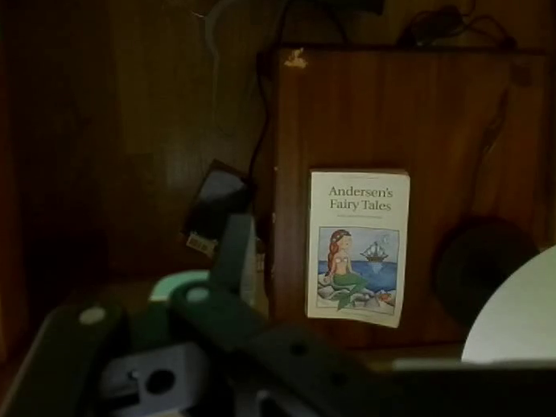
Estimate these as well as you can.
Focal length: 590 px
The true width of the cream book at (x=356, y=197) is 13 centimetres.
